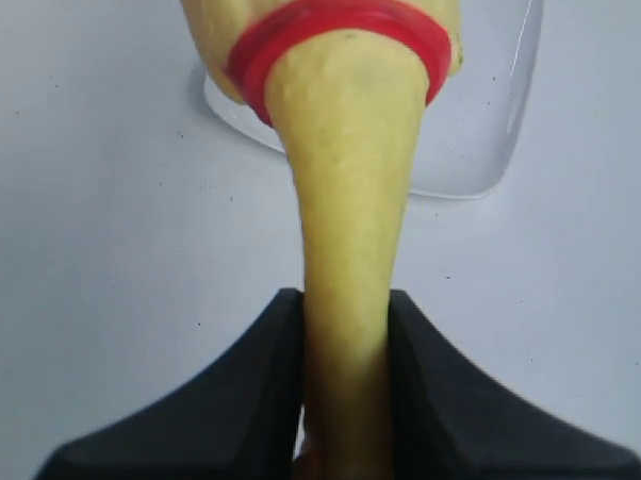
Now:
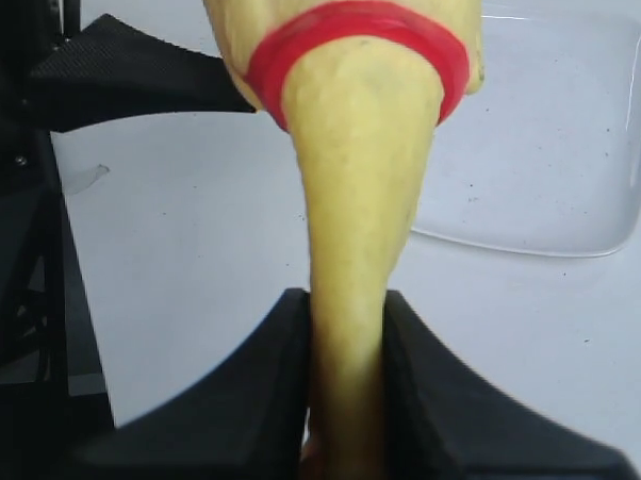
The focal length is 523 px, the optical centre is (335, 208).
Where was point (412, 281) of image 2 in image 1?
[292, 211]
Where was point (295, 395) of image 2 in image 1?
on the gripper
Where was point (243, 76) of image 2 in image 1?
moved
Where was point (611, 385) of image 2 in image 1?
[466, 317]
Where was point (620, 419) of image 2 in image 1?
[470, 348]
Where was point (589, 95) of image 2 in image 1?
[481, 40]
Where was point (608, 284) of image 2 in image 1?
[475, 225]
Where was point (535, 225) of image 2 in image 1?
[416, 164]
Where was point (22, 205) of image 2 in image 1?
out of view
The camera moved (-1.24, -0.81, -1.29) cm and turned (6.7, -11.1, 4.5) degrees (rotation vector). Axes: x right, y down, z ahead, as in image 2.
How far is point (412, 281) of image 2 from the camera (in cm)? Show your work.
In image 1: (292, 211)
Lens distortion: small
With the camera's turn undone = (292, 211) rotated by (-6.7, 11.1, -4.5) degrees = (397, 272)
Disparity in x = 397 - 412 = -15 px
Pixels from centre = 397 - 335 = 62 px
Depth = (focal length * move right - pixels from centre * move ahead) / disparity = (523 * (-1.24) - 62 * (-1.29)) / (-15) = (-648.52 - (-79.98)) / (-15) = -568.54 / (-15) = 37.9 cm
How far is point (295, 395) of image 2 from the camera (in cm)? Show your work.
In image 1: it moves with the camera, so can't triangulate
Estimated depth ~ 8.6 cm
